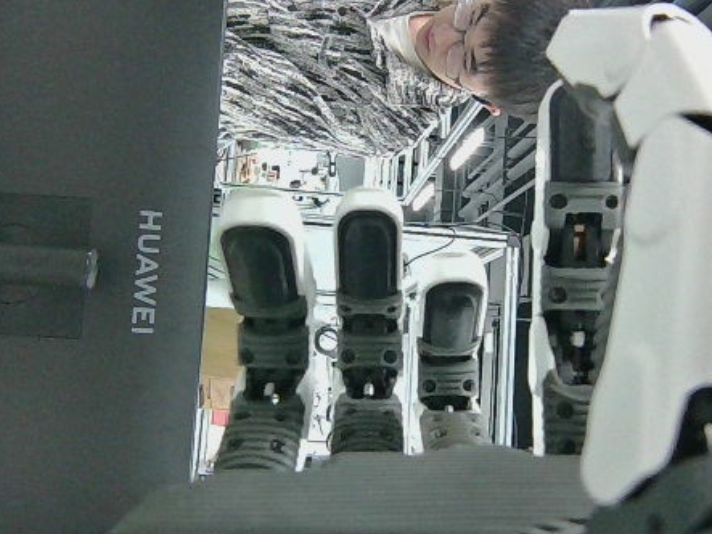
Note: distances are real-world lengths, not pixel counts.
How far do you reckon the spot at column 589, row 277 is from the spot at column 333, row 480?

Somewhere around 87 millimetres.

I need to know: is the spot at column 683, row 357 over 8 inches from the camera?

Nope

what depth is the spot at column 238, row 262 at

Somewhere near 178 millimetres.

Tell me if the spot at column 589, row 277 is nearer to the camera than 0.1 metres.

Nope

